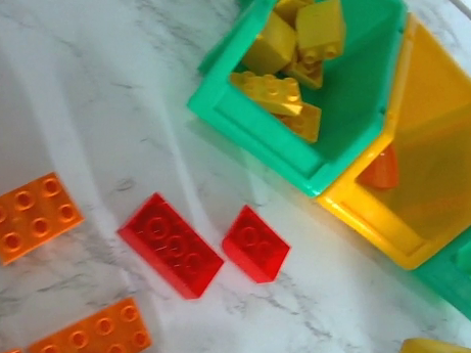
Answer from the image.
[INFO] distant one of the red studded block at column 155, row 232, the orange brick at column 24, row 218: red studded block
